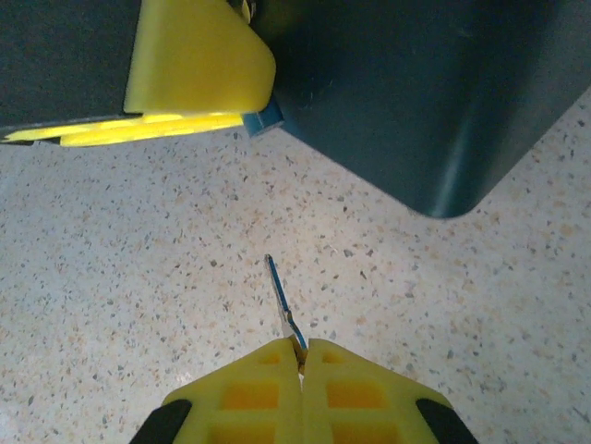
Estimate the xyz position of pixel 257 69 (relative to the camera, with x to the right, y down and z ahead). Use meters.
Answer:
(-0.011, -0.041, 0.096)

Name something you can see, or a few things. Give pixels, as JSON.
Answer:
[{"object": "key", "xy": [282, 298]}]

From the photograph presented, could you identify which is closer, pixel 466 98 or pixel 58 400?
pixel 466 98

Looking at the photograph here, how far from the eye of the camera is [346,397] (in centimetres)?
7.3

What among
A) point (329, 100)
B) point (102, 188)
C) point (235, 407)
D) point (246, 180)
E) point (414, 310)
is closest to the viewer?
point (235, 407)

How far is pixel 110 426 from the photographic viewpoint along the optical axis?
0.182 m

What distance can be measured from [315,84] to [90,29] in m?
0.061

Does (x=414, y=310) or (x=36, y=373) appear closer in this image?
(x=414, y=310)

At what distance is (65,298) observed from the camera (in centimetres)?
22.1

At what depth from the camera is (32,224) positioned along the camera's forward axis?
25.6 centimetres

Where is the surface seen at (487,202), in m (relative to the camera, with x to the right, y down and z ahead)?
(0.078, -0.010, 0.148)

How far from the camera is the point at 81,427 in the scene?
188 mm

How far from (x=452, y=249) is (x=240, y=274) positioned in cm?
9.9

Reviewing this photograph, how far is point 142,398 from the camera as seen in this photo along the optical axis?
7.08 inches

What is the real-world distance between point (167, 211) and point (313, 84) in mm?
133

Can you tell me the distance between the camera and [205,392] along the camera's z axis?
0.219 ft

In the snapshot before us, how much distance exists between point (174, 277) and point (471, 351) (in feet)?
0.478

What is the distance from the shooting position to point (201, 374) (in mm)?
172
